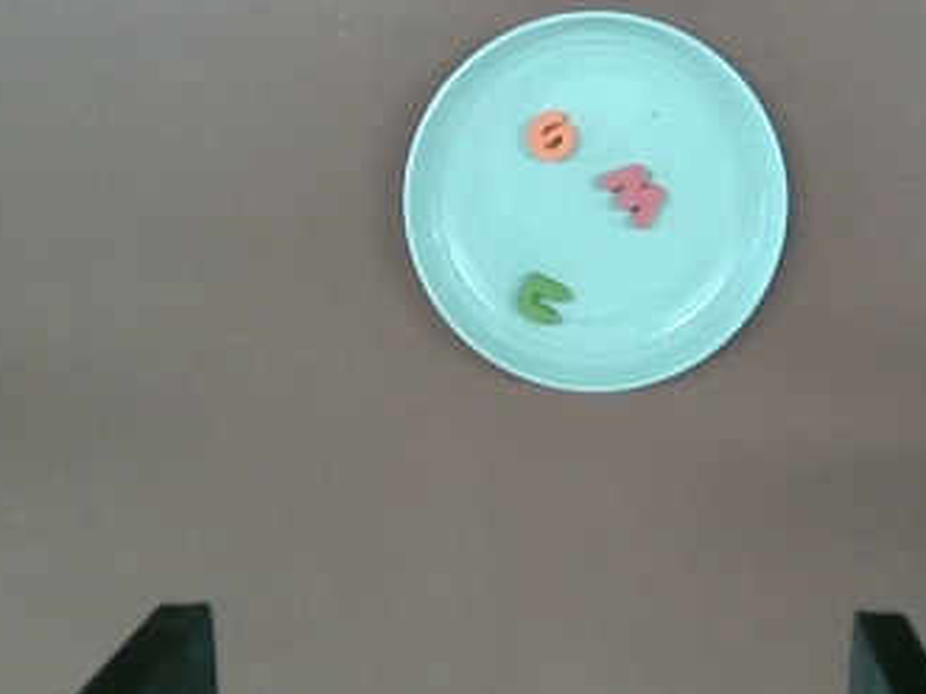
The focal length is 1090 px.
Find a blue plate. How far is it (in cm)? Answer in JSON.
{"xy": [667, 292], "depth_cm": 59.0}
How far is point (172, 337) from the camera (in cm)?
59.6
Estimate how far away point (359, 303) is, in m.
0.594
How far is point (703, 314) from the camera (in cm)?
58.4
